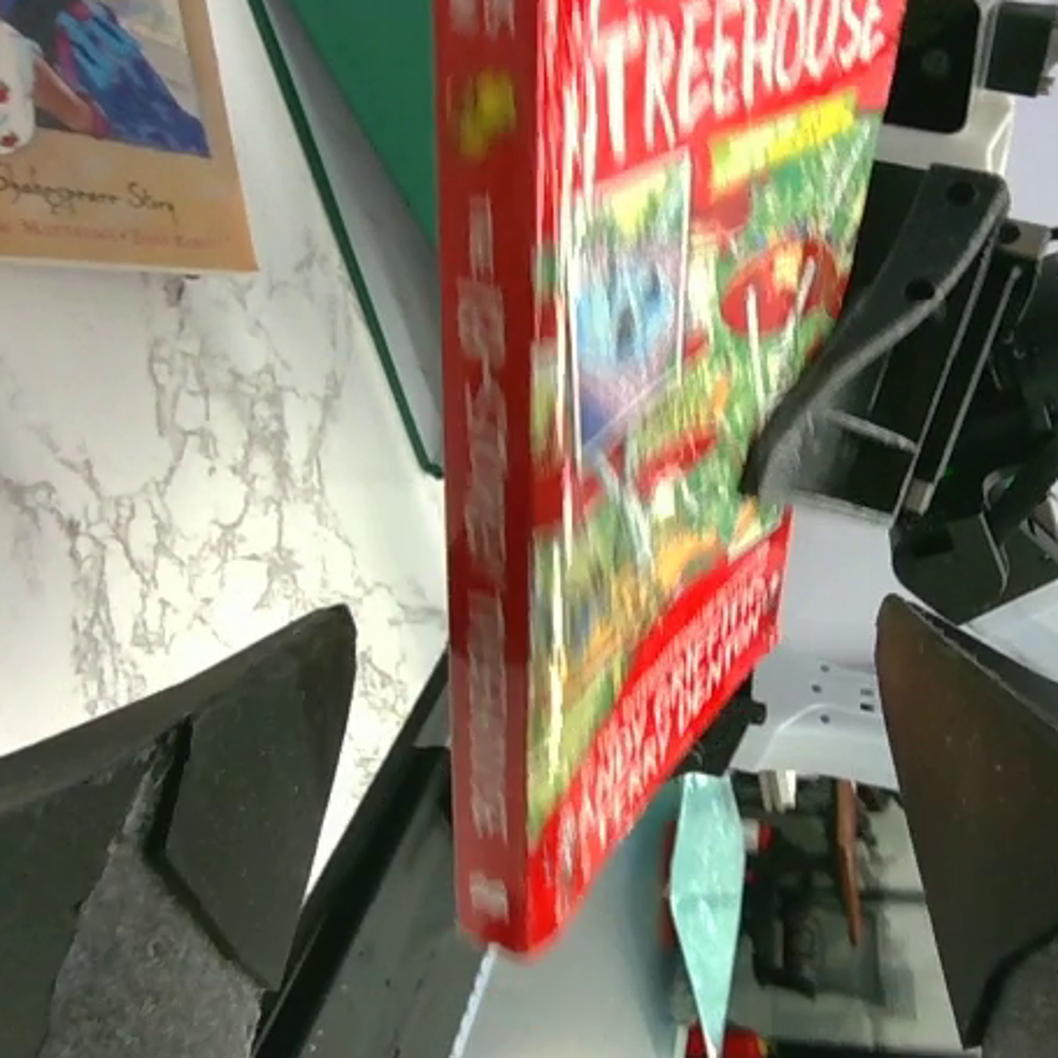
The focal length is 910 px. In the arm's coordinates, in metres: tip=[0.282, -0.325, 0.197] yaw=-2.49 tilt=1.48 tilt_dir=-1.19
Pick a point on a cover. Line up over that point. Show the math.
Cover: pixel (659, 110)
Where the gripper would land: (594, 623)
Gap right in the picture ≈ -0.044 m (measured in the arm's xy plane; from this camera angle, the point appears right of the landing spot)
Gap up in the picture ≈ 0.059 m
Picture right, in the arm's axes = (cos(yaw), sin(yaw)) = (cos(-2.49), sin(-2.49)) = (-0.795, -0.606)
Picture up, in the arm's axes = (-sin(yaw), cos(yaw)) = (0.606, -0.795)
Move = gap right * picture right + gap up * picture up = -0.044 * (-0.795, -0.606) + 0.059 * (0.606, -0.795) = (0.071, -0.020) m
New position = tip + move = (0.282, -0.325) + (0.071, -0.020) = (0.353, -0.345) m
Length of the move = sqrt(0.071^2 + (-0.020)^2) = 0.074 m
Already lined up (within 0.02 m)? 0.074 >= 0.02, so no
